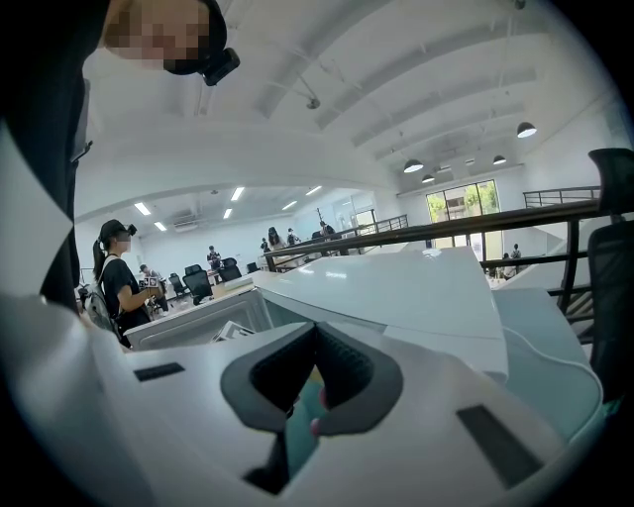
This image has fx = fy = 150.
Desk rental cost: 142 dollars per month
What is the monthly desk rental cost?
The desk rental costs 142 dollars per month.
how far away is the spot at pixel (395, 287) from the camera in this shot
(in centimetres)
The spot at pixel (395, 287) is at a depth of 19 centimetres.
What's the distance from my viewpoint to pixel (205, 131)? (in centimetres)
The photo places pixel (205, 131) at a depth of 173 centimetres.
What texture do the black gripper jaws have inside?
Their inner faces have a fine, bumpy textured pattern.
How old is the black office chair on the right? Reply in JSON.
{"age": null, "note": "can't tell from the photo"}
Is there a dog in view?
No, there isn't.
